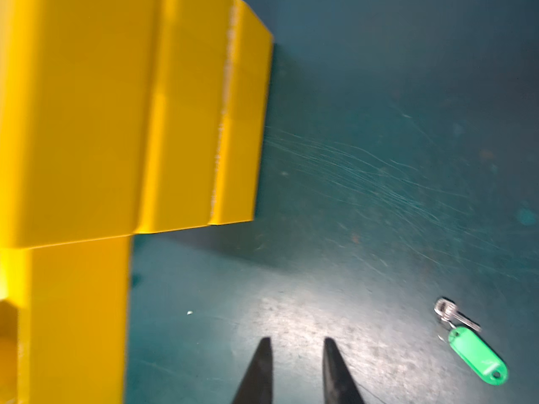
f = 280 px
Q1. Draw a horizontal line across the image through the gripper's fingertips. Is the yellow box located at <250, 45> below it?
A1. No.

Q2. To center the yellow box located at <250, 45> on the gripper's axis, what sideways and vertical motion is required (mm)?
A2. It's 42mm to the left and 91mm up in the gripper's frame.

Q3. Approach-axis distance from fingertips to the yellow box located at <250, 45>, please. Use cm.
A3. Something like 25.5cm.

